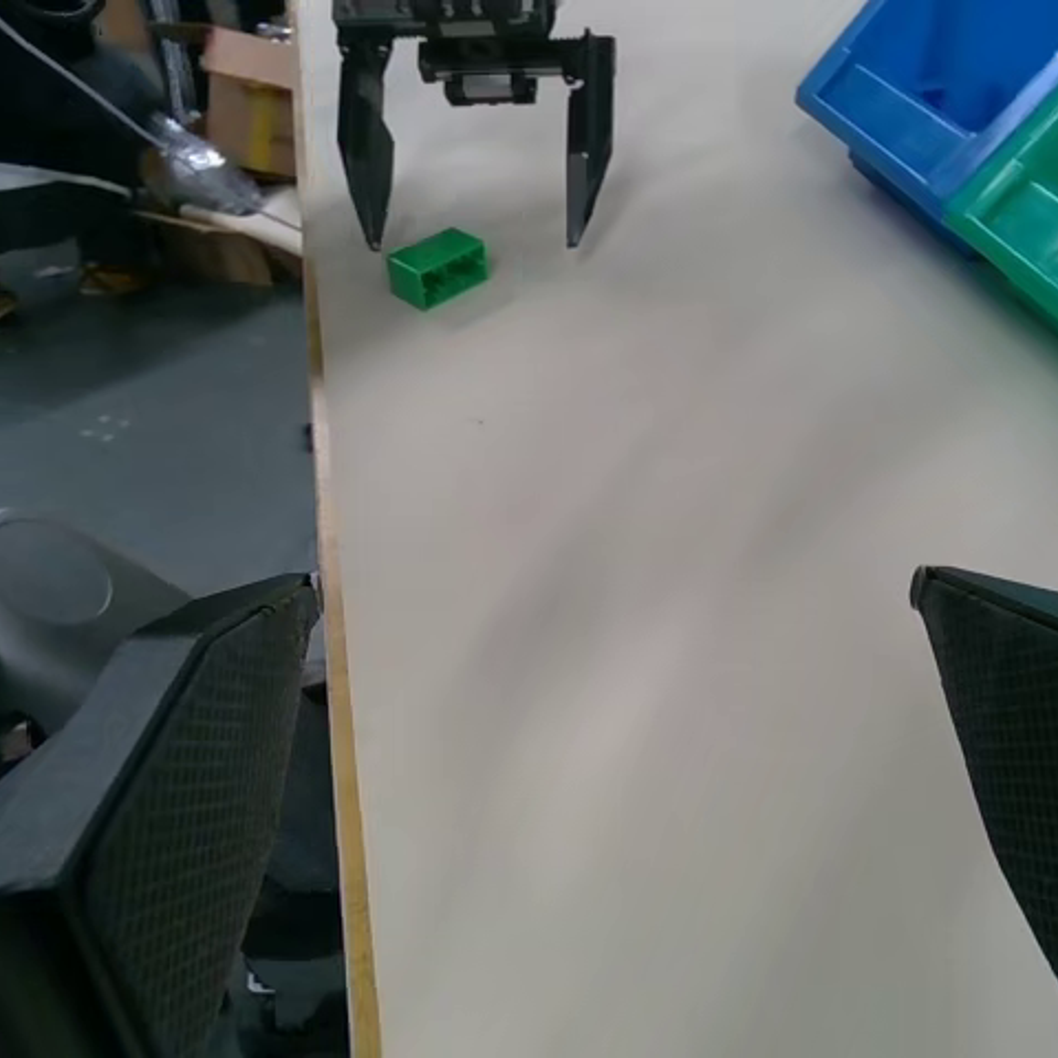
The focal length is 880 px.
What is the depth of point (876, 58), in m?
0.352
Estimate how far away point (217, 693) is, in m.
0.073
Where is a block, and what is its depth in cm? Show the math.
Position in the image: (439, 265)
Opposite edges: (390, 289), (486, 249)
Apparent span = √((486 − 390)² + (289 − 249)²) = 104 px
Physical span ≈ 3.7 cm
Distance from the camera = focal length × physical span ÷ apparent span = 880 × 3.7 ÷ 104 = 31.3 cm
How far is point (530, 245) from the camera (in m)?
0.334
